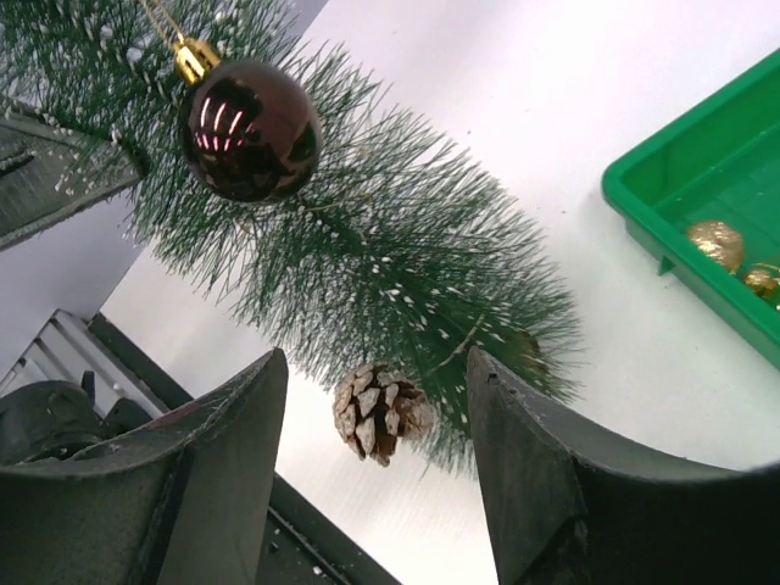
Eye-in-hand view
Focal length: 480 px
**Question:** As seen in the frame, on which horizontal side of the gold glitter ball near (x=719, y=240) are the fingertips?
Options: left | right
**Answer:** left

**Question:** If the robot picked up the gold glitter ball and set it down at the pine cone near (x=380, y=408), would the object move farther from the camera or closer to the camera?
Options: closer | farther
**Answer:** closer

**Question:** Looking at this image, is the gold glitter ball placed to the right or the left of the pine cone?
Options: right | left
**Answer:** right

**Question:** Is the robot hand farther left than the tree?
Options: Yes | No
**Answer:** Yes

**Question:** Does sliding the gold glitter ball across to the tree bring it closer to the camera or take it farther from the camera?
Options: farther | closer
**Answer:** closer

